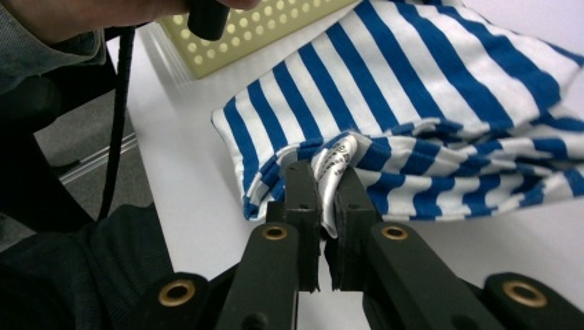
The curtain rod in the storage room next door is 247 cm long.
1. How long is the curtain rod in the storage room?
The curtain rod is 247 cm long.
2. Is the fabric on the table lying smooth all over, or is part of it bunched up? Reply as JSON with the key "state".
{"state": "partly bunched up"}
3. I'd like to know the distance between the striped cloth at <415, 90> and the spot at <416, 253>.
92 mm
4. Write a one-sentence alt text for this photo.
A black gripper pinches a blue and white striped garment by its label on a white table.
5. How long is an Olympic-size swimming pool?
An Olympic-size swimming pool is 50 metres long.
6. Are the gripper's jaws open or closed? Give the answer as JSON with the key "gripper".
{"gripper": "closed"}
